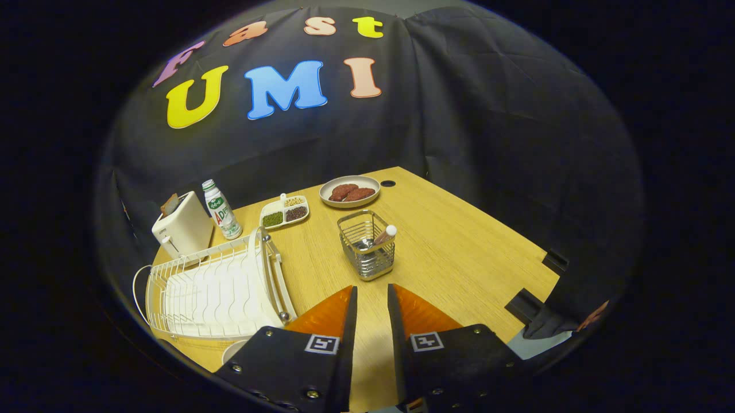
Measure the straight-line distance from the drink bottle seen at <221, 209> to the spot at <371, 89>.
Around 88.5 centimetres.

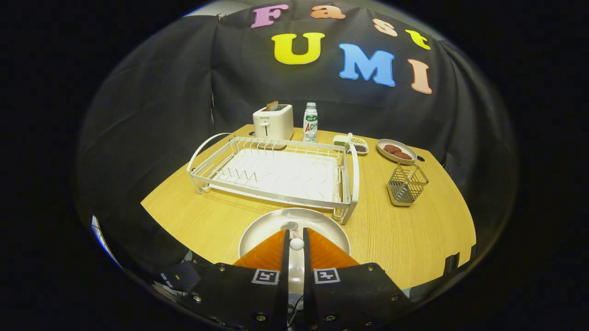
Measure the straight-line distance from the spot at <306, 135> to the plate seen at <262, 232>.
Around 45.2 centimetres.

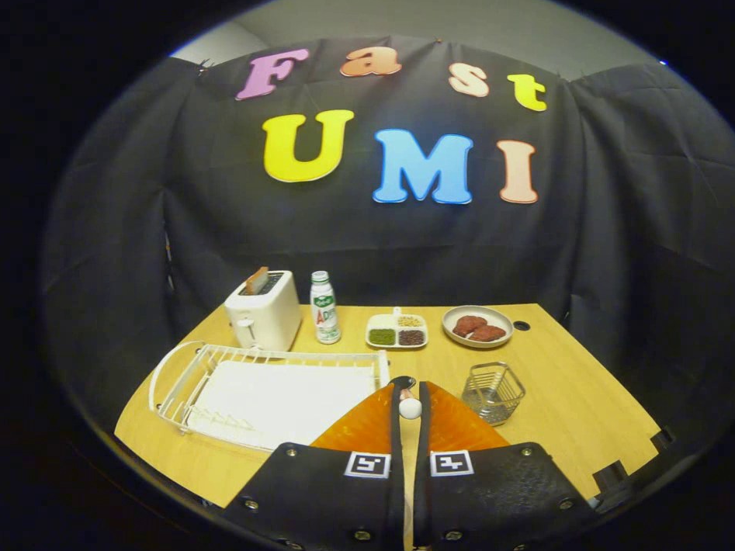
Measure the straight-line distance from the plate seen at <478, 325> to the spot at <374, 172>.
Around 65.1 centimetres.

